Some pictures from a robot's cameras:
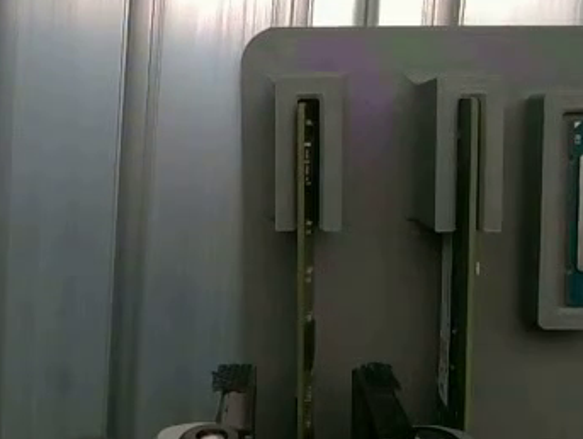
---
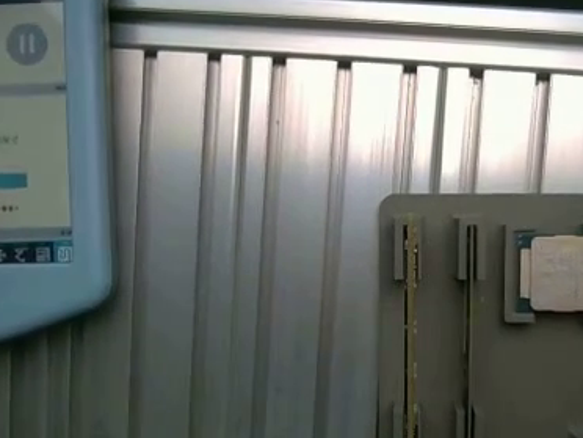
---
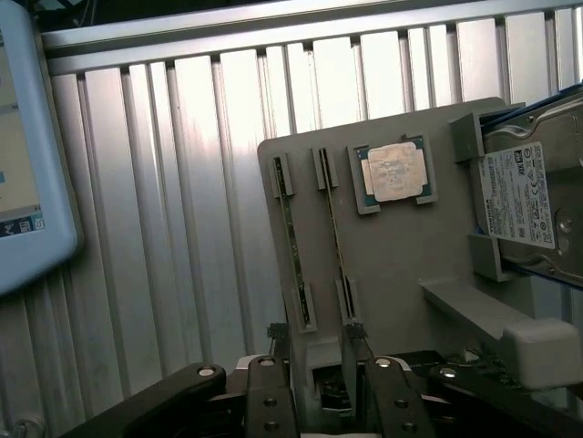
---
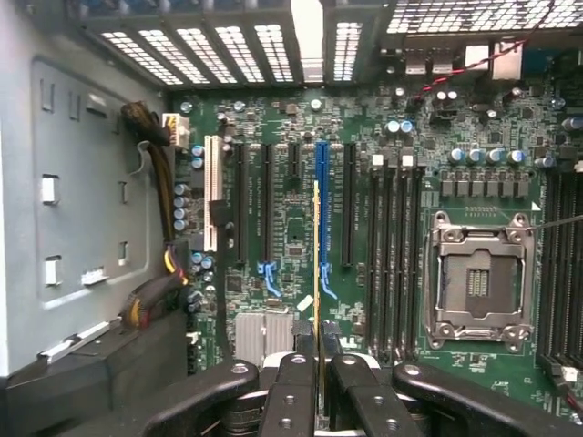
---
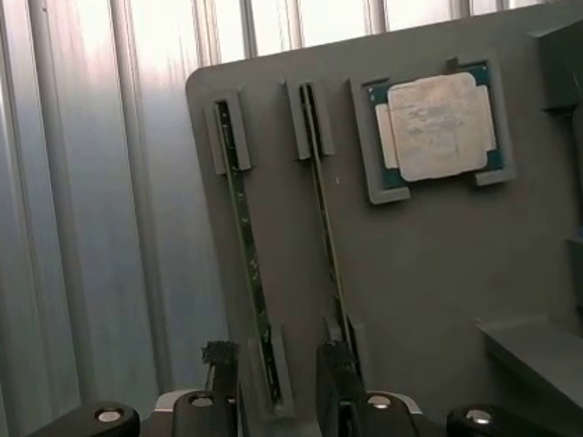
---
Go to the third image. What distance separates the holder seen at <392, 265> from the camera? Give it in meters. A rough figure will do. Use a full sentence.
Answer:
Measured from the camera, the holder seen at <392, 265> is 0.30 m away.
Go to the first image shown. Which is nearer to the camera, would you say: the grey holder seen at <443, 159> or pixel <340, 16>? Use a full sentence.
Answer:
Between the grey holder seen at <443, 159> and pixel <340, 16>, the one more in the foreground is the grey holder seen at <443, 159>.
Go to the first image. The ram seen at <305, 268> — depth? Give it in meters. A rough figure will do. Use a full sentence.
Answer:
Relative to the camera, the ram seen at <305, 268> sits at a depth of 0.16 m.
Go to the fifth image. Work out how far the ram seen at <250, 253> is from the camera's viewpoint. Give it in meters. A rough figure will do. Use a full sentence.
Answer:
Seen from the camera, the ram seen at <250, 253> lies at a depth of 0.25 m.
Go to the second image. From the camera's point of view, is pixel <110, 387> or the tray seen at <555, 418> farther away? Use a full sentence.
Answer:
Checking the tray seen at <555, 418> against pixel <110, 387>, the farther from the camera turns out to be pixel <110, 387>.
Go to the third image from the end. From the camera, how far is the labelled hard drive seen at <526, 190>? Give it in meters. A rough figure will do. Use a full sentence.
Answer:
The scene depth at the labelled hard drive seen at <526, 190> is 0.22 m.
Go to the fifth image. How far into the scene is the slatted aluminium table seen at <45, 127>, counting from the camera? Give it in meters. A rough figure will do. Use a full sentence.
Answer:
The distance between the camera and the slatted aluminium table seen at <45, 127> comes out to 0.25 m.
